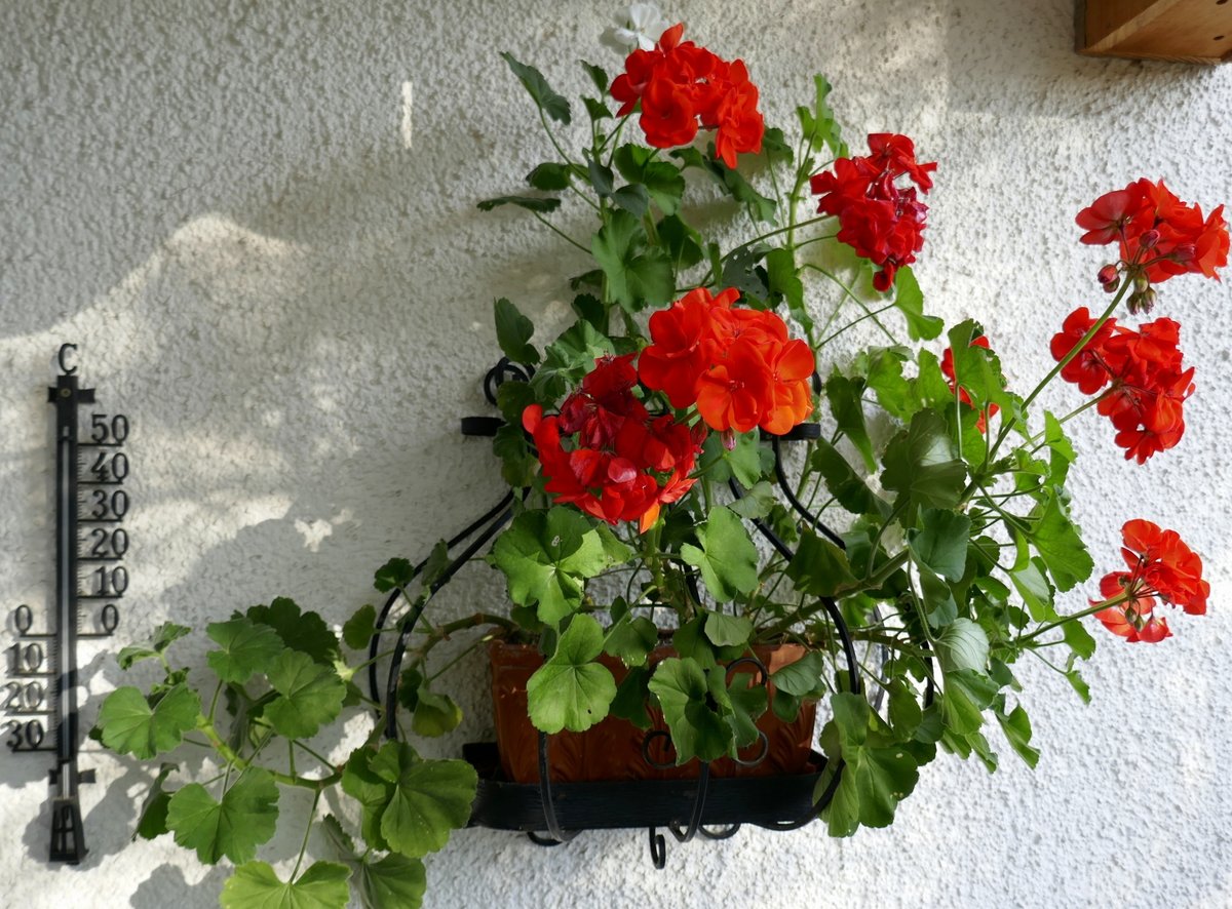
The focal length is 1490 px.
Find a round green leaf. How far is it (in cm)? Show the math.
Pixel: (572, 681)
Edges: (554, 732), (592, 619)
Size in the image = sqrt((592 - 554)^2 + (732 - 619)^2) = 119 px
Real size ≈ 8.1 cm
Distance from the camera = focal length * real size / size in the image = 1490 * 8.1 / 119 = 101.4 cm
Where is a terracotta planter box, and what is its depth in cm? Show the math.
Pixel: (621, 735)
Edges: (495, 722), (811, 742)
Size in the image = sqrt((811 - 495)^2 + (742 - 722)^2) = 317 px
Real size ≈ 23.6 cm
Distance from the camera = focal length * real size / size in the image = 1490 * 23.6 / 317 = 110.9 cm
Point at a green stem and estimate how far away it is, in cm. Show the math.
Pixel: (1061, 366)
Edges: (986, 462), (1131, 281)
Size in the image = sqrt((1131 - 986)^2 + (462 - 281)^2) = 232 px
Real size ≈ 16.7 cm
Distance from the camera = focal length * real size / size in the image = 1490 * 16.7 / 232 = 107.3 cm
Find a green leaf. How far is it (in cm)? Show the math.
Pixel: (864, 766)
Edges: (855, 695), (873, 825)
Size in the image = sqrt((873 - 855)^2 + (825 - 695)^2) = 131 px
Real size ≈ 9.2 cm
Distance from the camera = focal length * real size / size in the image = 1490 * 9.2 / 131 = 104.6 cm
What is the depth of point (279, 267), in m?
1.205
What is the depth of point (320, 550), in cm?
120.1
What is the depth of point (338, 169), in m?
1.215
